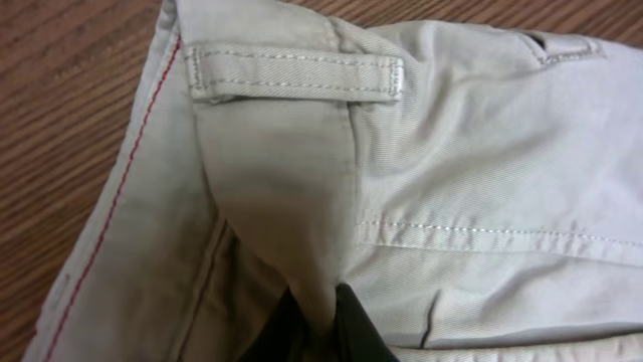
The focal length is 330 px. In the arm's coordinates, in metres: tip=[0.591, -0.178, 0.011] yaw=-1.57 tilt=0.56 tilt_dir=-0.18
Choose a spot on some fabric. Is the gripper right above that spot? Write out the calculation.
Fabric: at (400, 159)
Going straight down, the gripper lands at: (319, 297)
Offset right in the picture ≈ 0.023 m
Offset up in the picture ≈ 0.041 m
Picture right, in the arm's axes = (cos(yaw), sin(yaw)) = (cos(-1.57), sin(-1.57)) = (0.001, -1.000)
Picture up, in the arm's axes = (-sin(yaw), cos(yaw)) = (1.000, 0.001)
Move = offset right × picture right + offset up × picture up = 0.023 × (0.001, -1.000) + 0.041 × (1.000, 0.001) = (0.041, -0.023) m
Goal = tip + move = (0.591, -0.178) + (0.041, -0.023) = (0.632, -0.201) m
Distance to move = √(0.041² + (-0.023)²) = 0.047 m
Lined up (within 0.02 m)? 0.047 ≥ 0.02, so no
